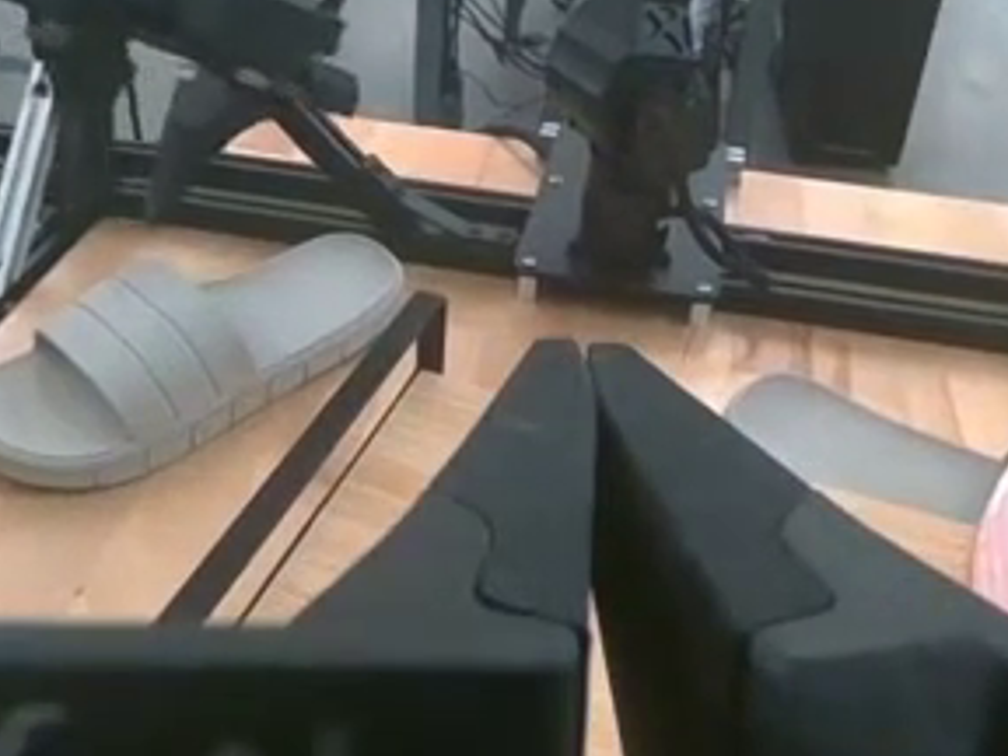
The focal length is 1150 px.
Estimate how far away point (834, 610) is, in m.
0.061
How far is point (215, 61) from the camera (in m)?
0.495
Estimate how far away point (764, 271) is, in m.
0.712
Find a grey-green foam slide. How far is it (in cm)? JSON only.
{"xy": [173, 355], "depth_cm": 56.5}
